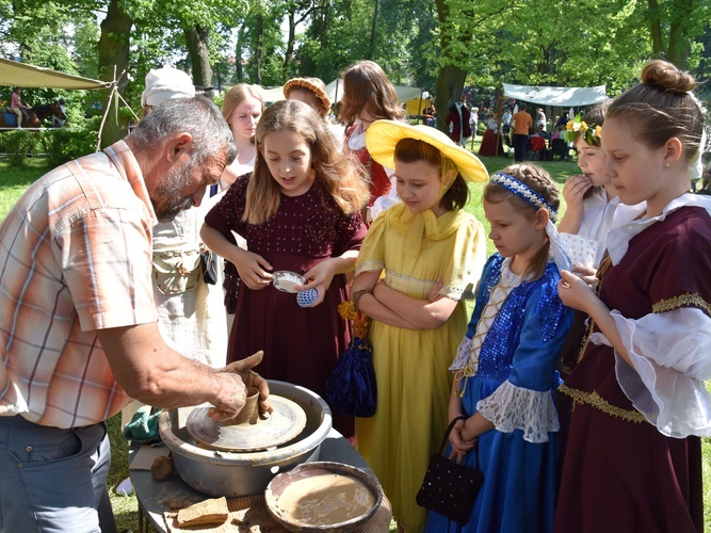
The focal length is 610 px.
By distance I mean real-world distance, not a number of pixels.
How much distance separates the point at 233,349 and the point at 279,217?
0.66 meters

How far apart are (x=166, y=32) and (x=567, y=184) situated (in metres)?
13.6

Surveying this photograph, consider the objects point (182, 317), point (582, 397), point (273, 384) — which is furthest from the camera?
point (182, 317)

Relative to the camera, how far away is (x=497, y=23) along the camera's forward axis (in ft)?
52.6

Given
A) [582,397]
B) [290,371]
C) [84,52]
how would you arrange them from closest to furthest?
[582,397] < [290,371] < [84,52]

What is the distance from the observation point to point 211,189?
3.84 metres

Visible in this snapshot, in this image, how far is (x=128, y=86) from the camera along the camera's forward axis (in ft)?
47.4

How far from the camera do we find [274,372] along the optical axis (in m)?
2.83

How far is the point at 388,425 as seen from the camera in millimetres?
2728

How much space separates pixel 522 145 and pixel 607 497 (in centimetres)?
1653

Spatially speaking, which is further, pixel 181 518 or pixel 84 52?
pixel 84 52

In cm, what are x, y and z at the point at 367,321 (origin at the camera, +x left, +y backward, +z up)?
(-5, -276, -25)

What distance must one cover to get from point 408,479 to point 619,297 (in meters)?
1.29

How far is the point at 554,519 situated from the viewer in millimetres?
2036

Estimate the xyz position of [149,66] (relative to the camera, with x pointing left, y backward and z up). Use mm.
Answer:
(4936, -14832, 4799)

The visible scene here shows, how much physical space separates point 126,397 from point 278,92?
67.3ft

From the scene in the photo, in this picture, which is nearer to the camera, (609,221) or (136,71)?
(609,221)

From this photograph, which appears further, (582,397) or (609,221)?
(609,221)

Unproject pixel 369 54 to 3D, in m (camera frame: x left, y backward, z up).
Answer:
(-0.72, -31.71, 10.95)

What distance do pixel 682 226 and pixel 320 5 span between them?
120ft

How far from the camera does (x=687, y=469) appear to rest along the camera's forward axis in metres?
1.82

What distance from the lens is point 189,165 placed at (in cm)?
179

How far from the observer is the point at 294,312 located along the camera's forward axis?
9.05 feet
